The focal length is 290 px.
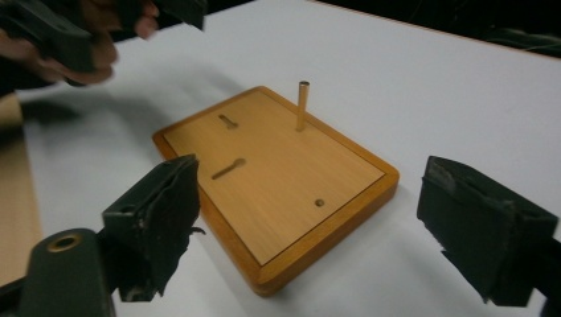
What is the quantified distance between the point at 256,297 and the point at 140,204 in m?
0.122

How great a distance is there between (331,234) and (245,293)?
61mm

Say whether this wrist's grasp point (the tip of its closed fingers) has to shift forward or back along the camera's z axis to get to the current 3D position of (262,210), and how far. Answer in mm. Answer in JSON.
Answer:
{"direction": "forward", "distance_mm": 68}

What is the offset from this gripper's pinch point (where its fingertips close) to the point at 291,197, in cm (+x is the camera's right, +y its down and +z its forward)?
(-0.1, 1.9, 7.4)

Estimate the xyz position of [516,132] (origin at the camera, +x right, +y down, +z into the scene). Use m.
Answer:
(0.200, -0.022, 0.242)

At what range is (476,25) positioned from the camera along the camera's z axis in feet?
5.112

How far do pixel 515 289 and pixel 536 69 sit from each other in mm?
356

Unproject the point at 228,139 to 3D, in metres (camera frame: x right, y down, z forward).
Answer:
(-0.042, -0.015, 0.236)

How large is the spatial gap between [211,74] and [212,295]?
28.2 centimetres

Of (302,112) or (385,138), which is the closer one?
(302,112)

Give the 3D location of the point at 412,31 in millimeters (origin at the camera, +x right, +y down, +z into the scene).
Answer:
(192, -186, 416)

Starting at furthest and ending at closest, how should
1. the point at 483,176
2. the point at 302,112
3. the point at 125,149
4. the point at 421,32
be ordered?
the point at 421,32 → the point at 125,149 → the point at 302,112 → the point at 483,176

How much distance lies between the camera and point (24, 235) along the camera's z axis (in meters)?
0.210

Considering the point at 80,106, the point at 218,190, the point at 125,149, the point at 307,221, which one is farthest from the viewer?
the point at 80,106

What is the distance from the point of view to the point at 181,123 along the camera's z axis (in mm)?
258

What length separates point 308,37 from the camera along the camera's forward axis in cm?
43.2

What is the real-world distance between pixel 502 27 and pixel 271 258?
6.492 ft

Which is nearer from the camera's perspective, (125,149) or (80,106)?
(125,149)

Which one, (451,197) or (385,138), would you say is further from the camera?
(385,138)

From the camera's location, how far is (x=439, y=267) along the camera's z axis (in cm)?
16.6

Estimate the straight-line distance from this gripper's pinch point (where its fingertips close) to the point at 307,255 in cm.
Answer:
6.8

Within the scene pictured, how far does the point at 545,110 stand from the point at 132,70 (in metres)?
0.477

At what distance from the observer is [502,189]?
7.1 cm

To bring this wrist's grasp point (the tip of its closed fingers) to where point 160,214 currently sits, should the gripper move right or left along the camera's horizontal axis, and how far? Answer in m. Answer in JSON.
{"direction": "left", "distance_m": 0.038}

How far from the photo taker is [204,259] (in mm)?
184

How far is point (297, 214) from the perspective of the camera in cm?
17.6

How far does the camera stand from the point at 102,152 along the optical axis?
273mm
